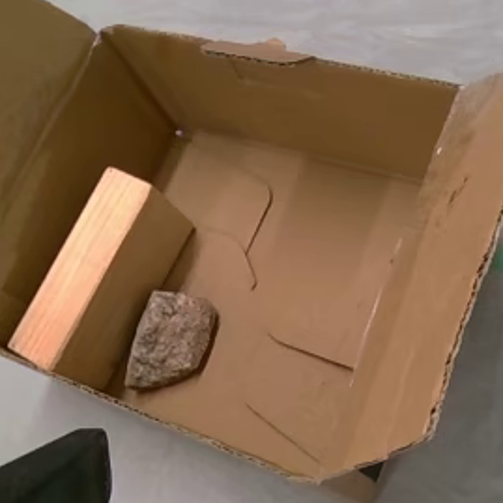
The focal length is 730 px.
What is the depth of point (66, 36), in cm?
39.5
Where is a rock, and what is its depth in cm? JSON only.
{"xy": [178, 322], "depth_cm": 40.8}
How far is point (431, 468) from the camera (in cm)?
36.6
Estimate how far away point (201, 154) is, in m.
0.473
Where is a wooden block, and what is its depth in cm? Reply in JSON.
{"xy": [129, 234], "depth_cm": 39.6}
